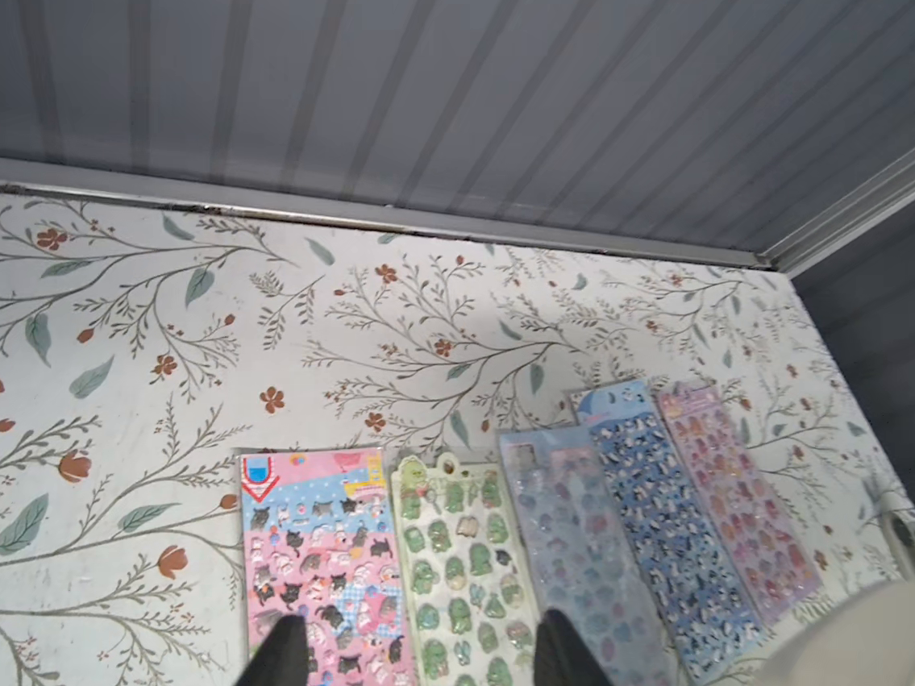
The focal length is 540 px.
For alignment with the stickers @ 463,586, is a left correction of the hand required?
No
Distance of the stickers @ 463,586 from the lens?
Around 360 mm.
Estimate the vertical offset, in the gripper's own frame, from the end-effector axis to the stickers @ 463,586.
Down 216 mm.
